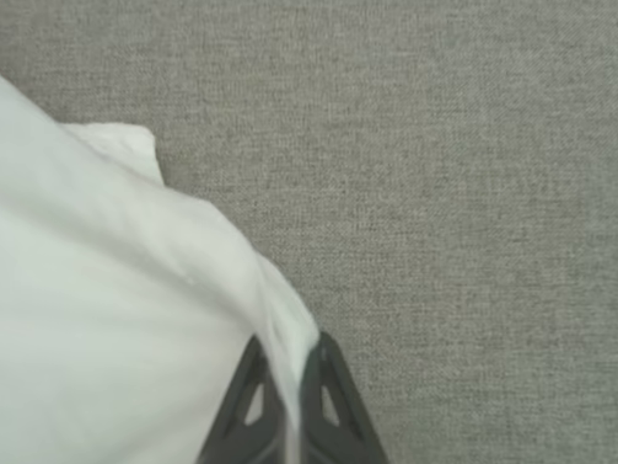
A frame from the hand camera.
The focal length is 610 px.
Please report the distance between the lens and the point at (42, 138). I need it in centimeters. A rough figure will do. 14
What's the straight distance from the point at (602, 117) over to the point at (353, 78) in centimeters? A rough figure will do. 7
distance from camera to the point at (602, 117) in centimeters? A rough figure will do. 18
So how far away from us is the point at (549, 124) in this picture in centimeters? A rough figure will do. 18
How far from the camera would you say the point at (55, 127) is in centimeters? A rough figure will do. 15
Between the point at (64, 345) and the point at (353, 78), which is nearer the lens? point at (64, 345)
